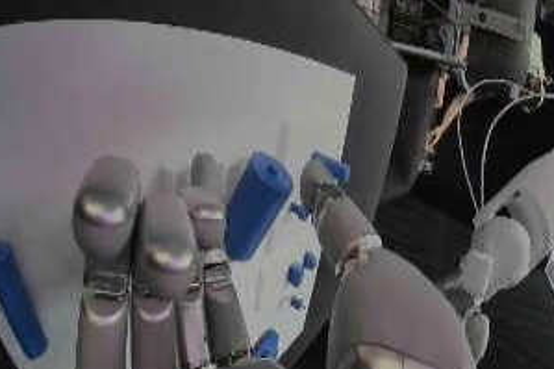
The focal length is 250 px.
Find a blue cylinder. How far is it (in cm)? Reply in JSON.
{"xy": [262, 190], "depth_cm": 16.3}
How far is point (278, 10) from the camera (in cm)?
16.7
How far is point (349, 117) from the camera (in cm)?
32.5
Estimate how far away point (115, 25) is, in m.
0.092
